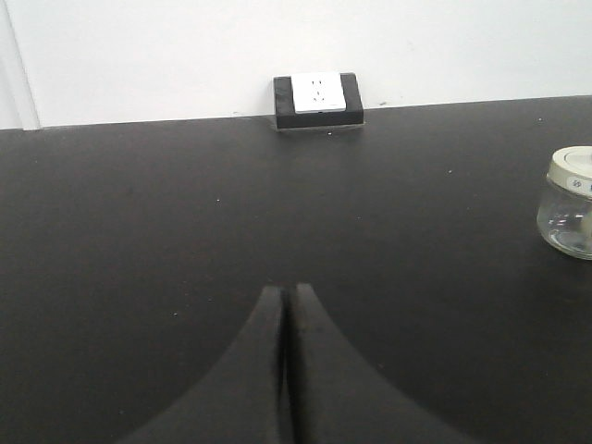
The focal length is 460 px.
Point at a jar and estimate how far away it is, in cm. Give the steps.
Pixel: (567, 203)
Opposite edges: (564, 148), (564, 252)
Size in the image = 252 - 148 = 104 px
Real size ≈ 9.1 cm
Depth = focal length * real size / size in the image = 460 * 9.1 / 104 = 40.2 cm
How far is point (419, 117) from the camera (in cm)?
78.5
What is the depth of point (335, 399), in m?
0.068
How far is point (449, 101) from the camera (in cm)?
85.2
